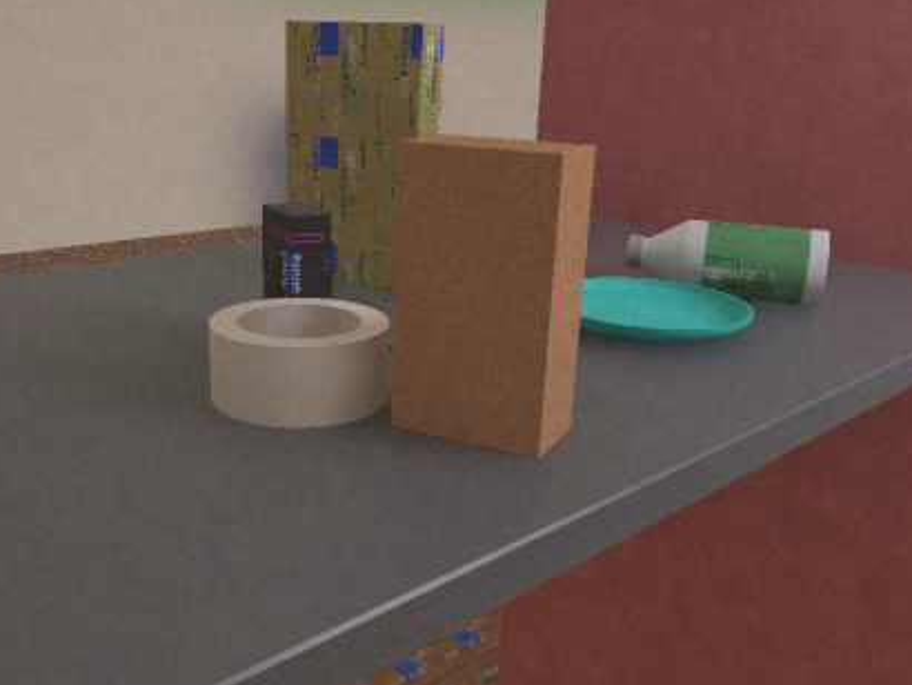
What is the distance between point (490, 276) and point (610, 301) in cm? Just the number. 36
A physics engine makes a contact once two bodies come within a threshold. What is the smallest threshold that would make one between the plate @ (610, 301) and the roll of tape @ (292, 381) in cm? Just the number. 18
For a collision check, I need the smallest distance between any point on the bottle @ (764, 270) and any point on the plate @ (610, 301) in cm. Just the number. 2
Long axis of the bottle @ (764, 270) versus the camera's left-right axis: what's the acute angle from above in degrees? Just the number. 16
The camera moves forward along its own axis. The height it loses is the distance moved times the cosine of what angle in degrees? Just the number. 73
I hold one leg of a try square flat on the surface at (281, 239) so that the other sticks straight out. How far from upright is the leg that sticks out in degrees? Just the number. 90
